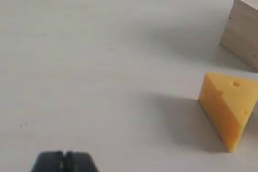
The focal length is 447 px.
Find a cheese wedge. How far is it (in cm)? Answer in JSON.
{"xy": [229, 107], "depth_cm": 35.8}
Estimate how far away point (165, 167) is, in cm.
34.7
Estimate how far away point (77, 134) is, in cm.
36.9
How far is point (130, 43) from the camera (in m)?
0.494
